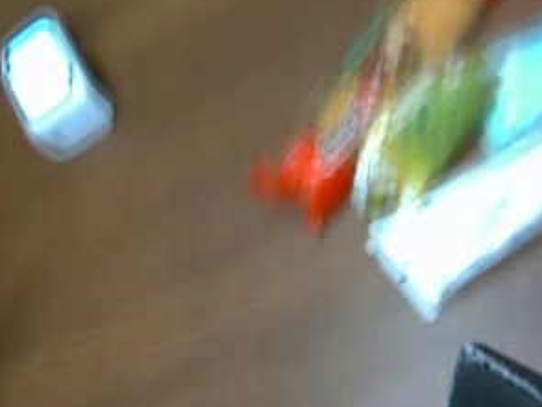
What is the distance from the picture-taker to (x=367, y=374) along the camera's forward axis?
1.659ft

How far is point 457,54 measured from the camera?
1.818ft

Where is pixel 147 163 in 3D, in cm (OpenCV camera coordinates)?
(-13.6, -4.3, 64.4)

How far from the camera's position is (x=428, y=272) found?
0.504m

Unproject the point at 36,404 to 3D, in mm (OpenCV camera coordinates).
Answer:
(-242, 208, 601)

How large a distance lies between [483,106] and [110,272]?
0.383 meters

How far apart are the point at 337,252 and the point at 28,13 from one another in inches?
18.88

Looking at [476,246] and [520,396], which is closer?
[520,396]

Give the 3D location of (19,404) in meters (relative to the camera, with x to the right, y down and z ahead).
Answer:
(-0.263, 0.212, 0.608)

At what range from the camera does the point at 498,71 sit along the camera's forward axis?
0.522 m

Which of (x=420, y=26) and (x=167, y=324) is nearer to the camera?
(x=420, y=26)

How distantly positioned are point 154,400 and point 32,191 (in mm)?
297

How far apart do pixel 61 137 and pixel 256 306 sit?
0.304m

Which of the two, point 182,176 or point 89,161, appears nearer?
point 182,176

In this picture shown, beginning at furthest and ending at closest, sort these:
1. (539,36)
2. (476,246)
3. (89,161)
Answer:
(89,161) > (539,36) > (476,246)

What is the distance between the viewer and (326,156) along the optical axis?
52.8 cm

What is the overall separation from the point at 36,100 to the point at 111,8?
0.585 ft

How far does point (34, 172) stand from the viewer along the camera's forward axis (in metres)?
0.701

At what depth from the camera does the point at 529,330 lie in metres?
0.479

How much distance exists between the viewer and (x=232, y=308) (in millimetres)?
561

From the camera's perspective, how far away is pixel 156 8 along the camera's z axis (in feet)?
2.332

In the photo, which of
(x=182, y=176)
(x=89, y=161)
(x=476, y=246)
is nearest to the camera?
(x=476, y=246)

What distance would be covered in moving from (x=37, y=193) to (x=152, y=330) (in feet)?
0.779
